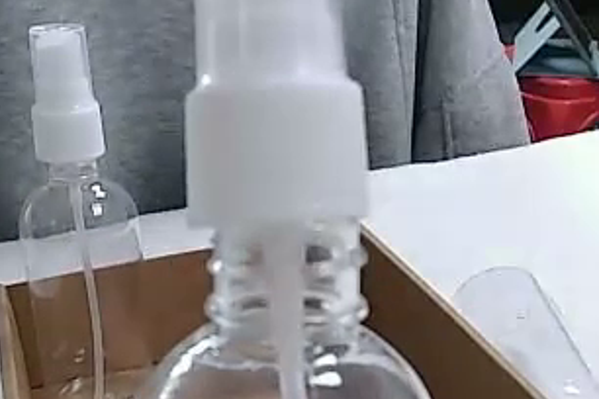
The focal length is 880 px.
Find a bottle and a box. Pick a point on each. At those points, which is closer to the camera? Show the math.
Bottle: at (81, 220), depth: about 31.4 cm
Box: at (149, 298), depth: about 35.6 cm
Depths: 31.4 < 35.6
Closer to the camera: bottle
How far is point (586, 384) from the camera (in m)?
0.343
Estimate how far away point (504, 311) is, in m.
0.390
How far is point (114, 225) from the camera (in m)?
0.322
